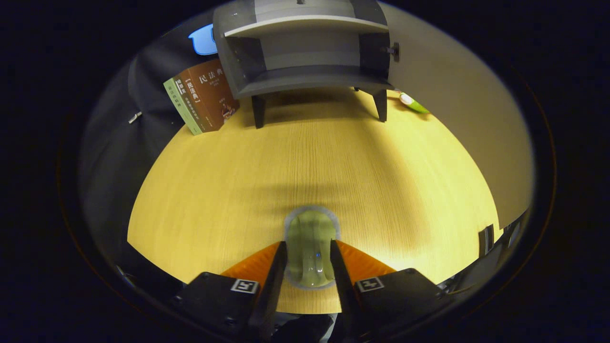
**How far is the brown book located at 214,95 from me, looking through this camera?**
about 36.2 cm

**How far is the wooden tabletop located at 305,162 from me, looking through this camera?**
about 31.1 cm

**How far is the spot at 196,107 from me, looking through this camera?**
about 33.9 cm

**How far is the spot at 352,94 from me, looking through this camera?**
about 49.9 cm

**How far is the spot at 259,153 from me, looking through this camera?**
about 33.8 cm

**How far is the spot at 431,195 from me, looking through this camera?**
about 24.1 cm

